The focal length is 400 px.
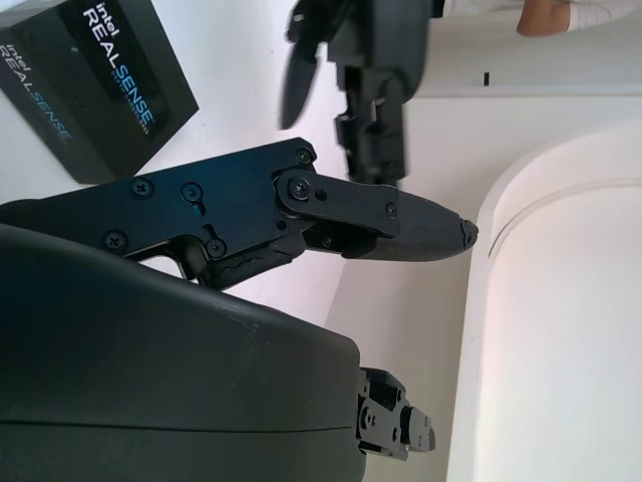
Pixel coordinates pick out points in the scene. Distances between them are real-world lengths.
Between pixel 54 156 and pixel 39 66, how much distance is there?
0.069 meters

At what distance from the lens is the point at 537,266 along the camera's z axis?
769mm

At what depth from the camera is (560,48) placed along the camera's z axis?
1.335 m

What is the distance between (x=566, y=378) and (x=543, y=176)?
43.1 cm

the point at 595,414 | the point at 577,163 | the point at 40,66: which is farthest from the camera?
the point at 577,163

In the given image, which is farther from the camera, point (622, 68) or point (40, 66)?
point (622, 68)

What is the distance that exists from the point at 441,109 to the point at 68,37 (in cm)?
110.2

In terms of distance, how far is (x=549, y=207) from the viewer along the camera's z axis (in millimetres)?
857

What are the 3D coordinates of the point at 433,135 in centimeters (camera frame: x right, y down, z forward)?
(29.5, -30.2, 111.3)

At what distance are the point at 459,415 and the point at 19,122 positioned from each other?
0.520m

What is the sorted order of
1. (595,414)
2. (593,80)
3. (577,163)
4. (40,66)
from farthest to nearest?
(593,80) → (577,163) → (595,414) → (40,66)

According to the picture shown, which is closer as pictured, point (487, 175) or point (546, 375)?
point (546, 375)

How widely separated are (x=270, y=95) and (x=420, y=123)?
2.460ft

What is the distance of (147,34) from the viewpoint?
0.835ft

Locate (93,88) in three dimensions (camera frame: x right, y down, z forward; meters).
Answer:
(-0.136, -0.088, 0.225)

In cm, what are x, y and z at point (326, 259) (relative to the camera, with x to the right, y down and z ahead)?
(-0.6, 3.6, 81.0)

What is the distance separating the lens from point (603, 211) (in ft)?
2.752

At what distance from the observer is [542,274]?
75.6 cm

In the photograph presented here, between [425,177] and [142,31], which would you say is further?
[425,177]

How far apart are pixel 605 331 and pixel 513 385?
197 millimetres

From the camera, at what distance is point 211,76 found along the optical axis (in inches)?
14.99

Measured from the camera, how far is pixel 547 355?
2.159 feet

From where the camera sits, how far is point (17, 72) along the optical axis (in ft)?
0.665
